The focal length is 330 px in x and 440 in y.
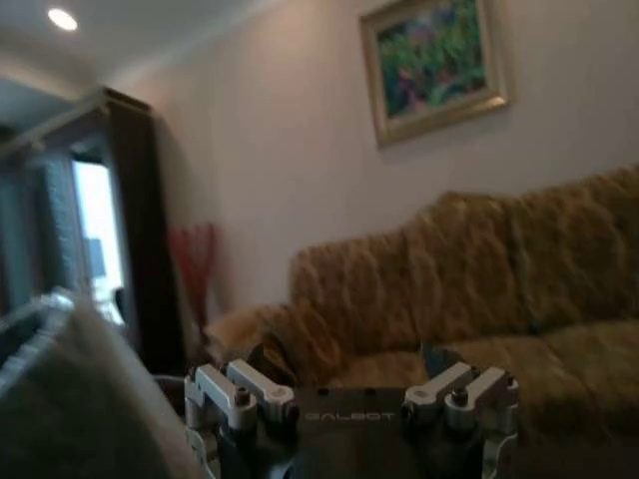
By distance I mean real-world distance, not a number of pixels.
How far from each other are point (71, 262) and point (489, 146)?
10.124ft

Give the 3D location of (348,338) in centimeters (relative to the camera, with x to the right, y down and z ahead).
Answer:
(14.7, 39.4, 180.8)

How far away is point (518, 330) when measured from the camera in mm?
1542

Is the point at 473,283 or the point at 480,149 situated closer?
the point at 473,283

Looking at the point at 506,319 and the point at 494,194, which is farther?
the point at 494,194

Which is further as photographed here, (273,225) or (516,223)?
(273,225)

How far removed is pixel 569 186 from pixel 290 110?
1692 mm

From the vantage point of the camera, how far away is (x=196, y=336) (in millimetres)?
2353

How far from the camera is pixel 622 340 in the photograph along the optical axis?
119.7 centimetres

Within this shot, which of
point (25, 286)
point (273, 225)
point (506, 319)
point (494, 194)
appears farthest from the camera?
point (25, 286)

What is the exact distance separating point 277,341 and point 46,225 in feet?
7.819

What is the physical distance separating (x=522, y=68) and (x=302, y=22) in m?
1.416

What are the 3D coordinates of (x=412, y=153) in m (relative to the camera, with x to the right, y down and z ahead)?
(0.569, -0.431, 2.046)

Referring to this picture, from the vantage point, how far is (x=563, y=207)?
1.534 m

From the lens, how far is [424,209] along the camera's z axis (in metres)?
1.971

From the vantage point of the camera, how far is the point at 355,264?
6.140 feet

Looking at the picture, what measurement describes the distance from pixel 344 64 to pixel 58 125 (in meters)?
2.253

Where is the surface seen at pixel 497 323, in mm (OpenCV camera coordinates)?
(854, 291, 1574)

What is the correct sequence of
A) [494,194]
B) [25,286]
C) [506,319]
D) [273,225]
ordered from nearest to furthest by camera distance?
[506,319], [494,194], [273,225], [25,286]

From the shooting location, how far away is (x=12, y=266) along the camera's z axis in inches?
112.47

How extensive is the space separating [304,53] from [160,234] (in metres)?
1.538

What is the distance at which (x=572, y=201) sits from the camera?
1.526 m

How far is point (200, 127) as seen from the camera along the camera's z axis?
2581 mm
